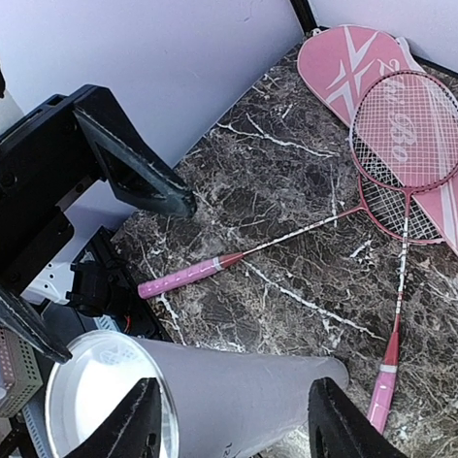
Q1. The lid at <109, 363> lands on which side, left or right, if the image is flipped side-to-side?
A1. Right.

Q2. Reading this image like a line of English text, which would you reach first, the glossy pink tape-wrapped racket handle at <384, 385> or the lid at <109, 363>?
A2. The lid.

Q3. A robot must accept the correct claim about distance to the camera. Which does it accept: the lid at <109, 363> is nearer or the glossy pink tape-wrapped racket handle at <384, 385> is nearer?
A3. The lid is nearer.

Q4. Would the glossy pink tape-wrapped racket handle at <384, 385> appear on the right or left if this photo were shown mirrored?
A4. Left.

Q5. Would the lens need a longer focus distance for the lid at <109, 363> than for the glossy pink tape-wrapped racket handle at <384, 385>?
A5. No.

